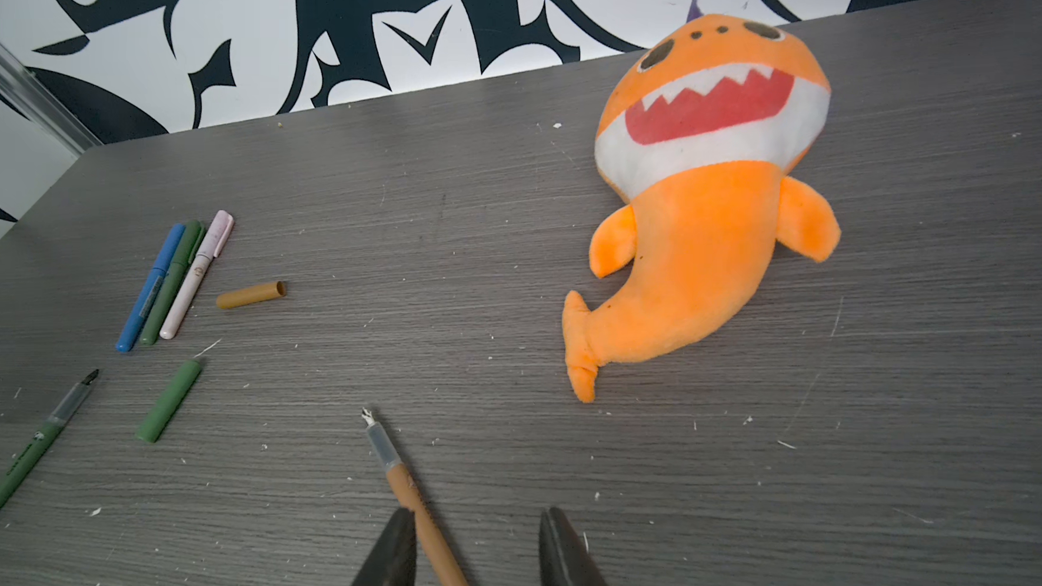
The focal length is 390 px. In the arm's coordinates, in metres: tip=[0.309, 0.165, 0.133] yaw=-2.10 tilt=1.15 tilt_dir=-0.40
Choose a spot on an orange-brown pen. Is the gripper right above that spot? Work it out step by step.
Orange-brown pen: pixel (405, 489)
Where the gripper would land: (544, 578)
Error right in the image ≈ -0.071 m
Error up in the image ≈ 0.040 m
Image right, in the arm's axes = (cos(yaw), sin(yaw)) = (cos(-2.10), sin(-2.10)) = (-0.505, -0.863)
Image up, in the arm's axes = (-sin(yaw), cos(yaw)) = (0.863, -0.505)
Move = error right * image right + error up * image up = -0.071 * (-0.505, -0.863) + 0.040 * (0.863, -0.505) = (0.070, 0.041) m
Goal = tip + move = (0.309, 0.165) + (0.070, 0.041) = (0.379, 0.206) m
Distance to move = sqrt(0.070^2 + 0.041^2) = 0.081 m
Lined up (within 0.02 m)? 0.081 >= 0.02, so no
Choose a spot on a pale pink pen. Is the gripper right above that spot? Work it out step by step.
Pale pink pen: pixel (220, 229)
Where the gripper would land: (544, 578)
Error right in the image ≈ -0.293 m
Error up in the image ≈ 0.283 m
Image right, in the arm's axes = (cos(yaw), sin(yaw)) = (cos(-2.10), sin(-2.10)) = (-0.505, -0.863)
Image up, in the arm's axes = (-sin(yaw), cos(yaw)) = (0.863, -0.505)
Move = error right * image right + error up * image up = -0.293 * (-0.505, -0.863) + 0.283 * (0.863, -0.505) = (0.392, 0.110) m
Goal = tip + move = (0.309, 0.165) + (0.392, 0.110) = (0.701, 0.275) m
Distance to move = sqrt(0.392^2 + 0.110^2) = 0.407 m
Lined up (within 0.02 m)? 0.407 >= 0.02, so no
